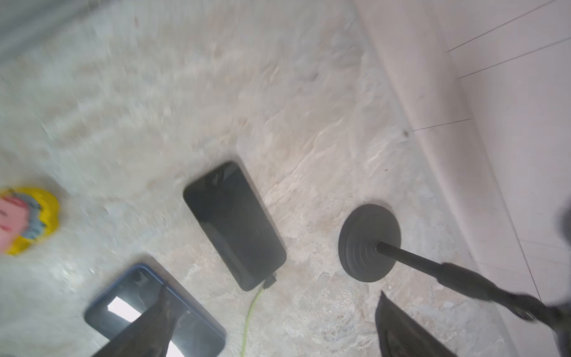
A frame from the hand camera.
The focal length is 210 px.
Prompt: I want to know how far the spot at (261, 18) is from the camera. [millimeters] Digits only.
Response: 260

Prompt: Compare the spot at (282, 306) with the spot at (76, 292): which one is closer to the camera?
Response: spot at (76, 292)

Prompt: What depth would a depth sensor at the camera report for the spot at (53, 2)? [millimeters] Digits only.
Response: 190

